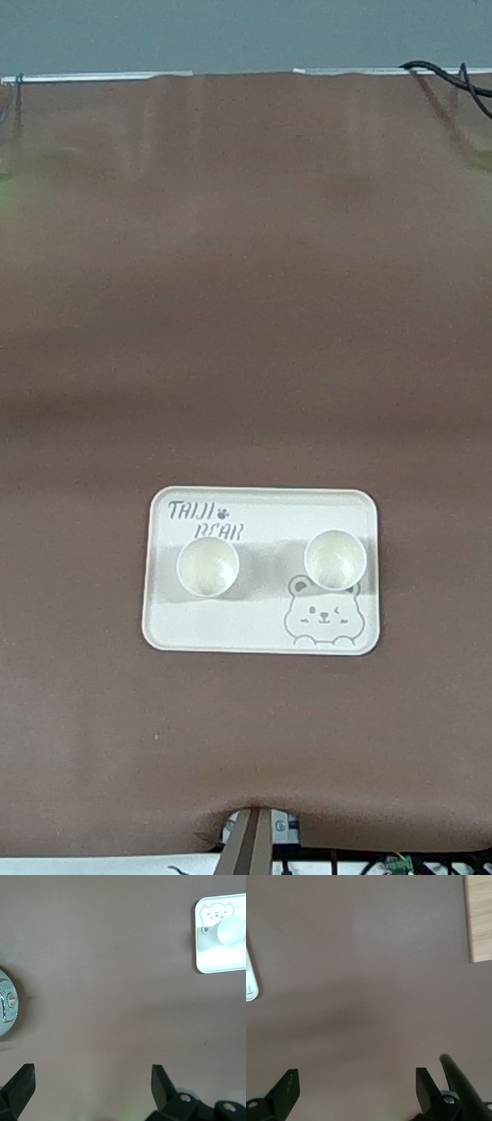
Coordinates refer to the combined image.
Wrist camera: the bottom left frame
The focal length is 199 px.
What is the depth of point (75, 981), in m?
0.626
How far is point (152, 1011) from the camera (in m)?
0.643
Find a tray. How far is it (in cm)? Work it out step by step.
Pixel: (227, 961)
Endpoints: (230, 895), (233, 970)
Apparent size = √((233 − 230)² + (970 − 895)²) = 75 px
Actual size ≈ 22.2 cm
Depth = focal length × actual size ÷ apparent size = 199 × 22.2 ÷ 75 = 58.9 cm
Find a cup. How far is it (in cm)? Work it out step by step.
Pixel: (231, 929)
Endpoints: (221, 921), (233, 945)
Apparent size = √((233 − 221)² + (945 − 921)²) = 27 px
Actual size ≈ 7.3 cm
Depth = focal length × actual size ÷ apparent size = 199 × 7.3 ÷ 27 = 53.8 cm
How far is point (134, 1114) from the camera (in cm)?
70.6
